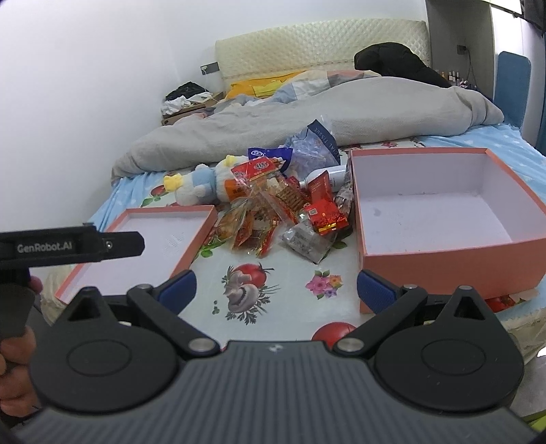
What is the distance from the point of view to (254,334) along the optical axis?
0.334 metres

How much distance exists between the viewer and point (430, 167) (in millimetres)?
470

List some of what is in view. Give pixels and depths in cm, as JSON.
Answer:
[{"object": "shallow orange lid", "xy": [190, 245], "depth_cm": 47.2}, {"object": "blue tissue pack", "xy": [314, 147], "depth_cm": 60.3}, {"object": "shiny red pack", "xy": [324, 214], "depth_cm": 47.5}, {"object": "deeper orange box", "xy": [443, 263], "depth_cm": 24.2}, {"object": "silvery bag", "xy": [304, 243], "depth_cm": 43.9}, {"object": "plush duck", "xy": [200, 184], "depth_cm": 58.2}]

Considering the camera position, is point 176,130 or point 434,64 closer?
point 176,130

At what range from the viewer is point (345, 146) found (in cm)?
77.4

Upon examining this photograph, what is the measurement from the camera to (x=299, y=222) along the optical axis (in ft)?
1.669

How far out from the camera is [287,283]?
40.1 centimetres

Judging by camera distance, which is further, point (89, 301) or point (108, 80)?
point (108, 80)

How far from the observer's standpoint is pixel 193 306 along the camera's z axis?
389mm

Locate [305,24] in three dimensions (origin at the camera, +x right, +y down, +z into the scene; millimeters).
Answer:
(229, -1487, 1601)

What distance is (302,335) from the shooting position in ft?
1.048

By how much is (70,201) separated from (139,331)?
1.410 metres

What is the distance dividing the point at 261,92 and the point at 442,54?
5.262ft

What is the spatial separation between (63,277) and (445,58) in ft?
8.871

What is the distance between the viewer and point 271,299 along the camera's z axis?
380 mm

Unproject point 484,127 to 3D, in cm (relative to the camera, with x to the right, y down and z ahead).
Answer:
(86.0, -34.7, 73.9)

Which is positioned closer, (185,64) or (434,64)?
(434,64)

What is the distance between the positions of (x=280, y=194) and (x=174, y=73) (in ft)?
7.095
